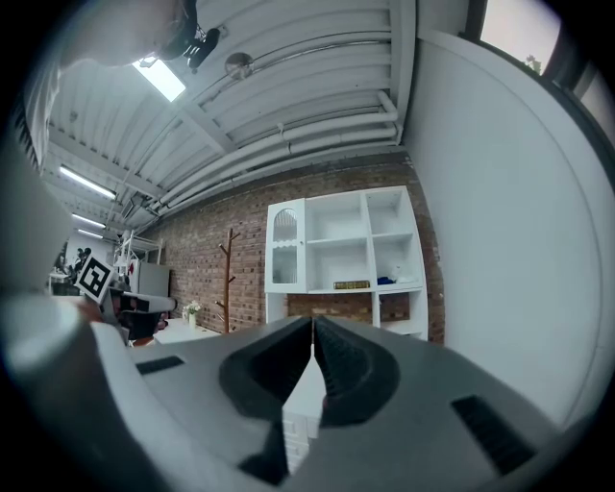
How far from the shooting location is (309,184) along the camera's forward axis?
1.425 m

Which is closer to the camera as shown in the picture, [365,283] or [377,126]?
[365,283]

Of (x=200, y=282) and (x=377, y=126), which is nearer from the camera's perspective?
(x=377, y=126)

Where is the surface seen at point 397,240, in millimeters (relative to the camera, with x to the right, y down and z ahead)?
(592, -32, 928)

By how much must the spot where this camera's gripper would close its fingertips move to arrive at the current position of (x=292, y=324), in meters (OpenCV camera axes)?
(-0.007, 0.002, -0.014)

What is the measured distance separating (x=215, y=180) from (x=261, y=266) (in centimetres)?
125.8

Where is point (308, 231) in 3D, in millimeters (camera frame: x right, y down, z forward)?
(-24, -101, 1027)

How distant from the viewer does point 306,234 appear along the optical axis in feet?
3.139

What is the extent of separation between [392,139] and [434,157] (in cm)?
48.0

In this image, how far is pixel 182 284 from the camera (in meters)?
1.650

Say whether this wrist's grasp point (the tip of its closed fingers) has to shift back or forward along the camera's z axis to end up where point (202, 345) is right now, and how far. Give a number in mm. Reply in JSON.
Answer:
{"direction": "back", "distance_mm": 57}

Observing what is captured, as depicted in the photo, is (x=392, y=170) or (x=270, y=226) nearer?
(x=270, y=226)

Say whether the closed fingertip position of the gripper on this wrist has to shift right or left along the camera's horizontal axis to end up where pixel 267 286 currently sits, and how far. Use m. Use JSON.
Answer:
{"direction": "left", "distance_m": 0.293}

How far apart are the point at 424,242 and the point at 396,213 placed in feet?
1.111

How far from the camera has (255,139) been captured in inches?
58.61

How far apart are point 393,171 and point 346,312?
4.478 feet

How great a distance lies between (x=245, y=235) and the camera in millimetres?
1490

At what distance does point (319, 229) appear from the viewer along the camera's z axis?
1.189 meters

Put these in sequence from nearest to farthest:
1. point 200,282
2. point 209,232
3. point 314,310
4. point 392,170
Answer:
point 314,310
point 392,170
point 200,282
point 209,232

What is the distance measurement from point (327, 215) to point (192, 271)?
1.902 m

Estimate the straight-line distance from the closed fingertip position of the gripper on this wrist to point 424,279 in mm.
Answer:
886

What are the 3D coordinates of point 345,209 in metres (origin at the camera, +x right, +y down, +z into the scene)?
(0.267, -0.293, 1.137)

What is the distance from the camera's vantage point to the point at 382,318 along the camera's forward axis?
96.7 centimetres

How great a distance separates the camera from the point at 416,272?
754 mm

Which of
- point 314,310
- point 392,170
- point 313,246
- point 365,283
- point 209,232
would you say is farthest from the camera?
point 209,232

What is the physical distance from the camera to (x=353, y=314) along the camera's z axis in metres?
1.038

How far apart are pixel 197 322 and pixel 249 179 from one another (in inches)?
77.12
